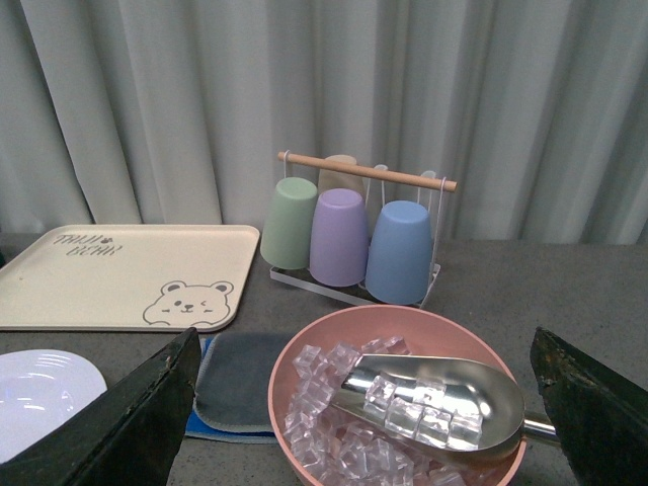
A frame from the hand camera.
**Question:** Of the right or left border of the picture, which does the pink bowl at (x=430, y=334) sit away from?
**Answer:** left

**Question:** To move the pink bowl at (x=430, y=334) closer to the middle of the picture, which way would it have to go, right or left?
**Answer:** left

